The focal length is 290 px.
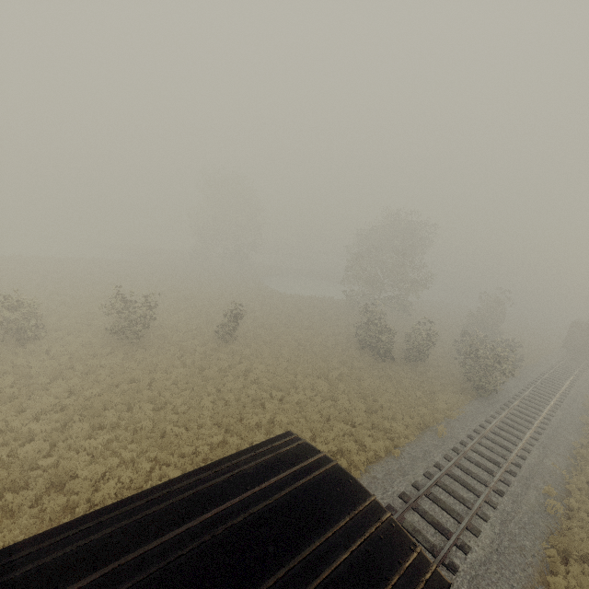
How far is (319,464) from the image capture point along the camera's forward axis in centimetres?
540

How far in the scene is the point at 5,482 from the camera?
9422 millimetres

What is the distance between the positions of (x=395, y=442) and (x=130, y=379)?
14490 mm

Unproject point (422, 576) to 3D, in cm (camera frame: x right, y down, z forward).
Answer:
(174, 381, 398)

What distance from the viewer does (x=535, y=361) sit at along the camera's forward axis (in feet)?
110

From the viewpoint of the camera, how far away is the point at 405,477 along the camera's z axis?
12445mm

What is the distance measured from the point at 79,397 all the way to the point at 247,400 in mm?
7973

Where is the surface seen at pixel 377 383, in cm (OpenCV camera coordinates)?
(601, 641, 2125)

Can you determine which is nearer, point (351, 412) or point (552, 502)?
point (552, 502)

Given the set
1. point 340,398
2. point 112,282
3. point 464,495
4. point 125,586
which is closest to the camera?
point 125,586

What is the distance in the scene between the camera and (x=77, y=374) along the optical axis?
15.6m

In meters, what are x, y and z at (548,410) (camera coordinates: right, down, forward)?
(18.51, 8.47, 21.42)

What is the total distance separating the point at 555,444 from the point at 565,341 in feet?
93.5

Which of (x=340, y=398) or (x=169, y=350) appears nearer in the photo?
(x=340, y=398)

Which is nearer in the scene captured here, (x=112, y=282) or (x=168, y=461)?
(x=168, y=461)

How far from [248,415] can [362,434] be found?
18.9 ft

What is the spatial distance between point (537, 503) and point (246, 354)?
1742 cm

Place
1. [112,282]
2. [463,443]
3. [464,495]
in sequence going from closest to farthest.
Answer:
[464,495]
[463,443]
[112,282]

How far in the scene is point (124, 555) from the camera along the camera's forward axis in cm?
347
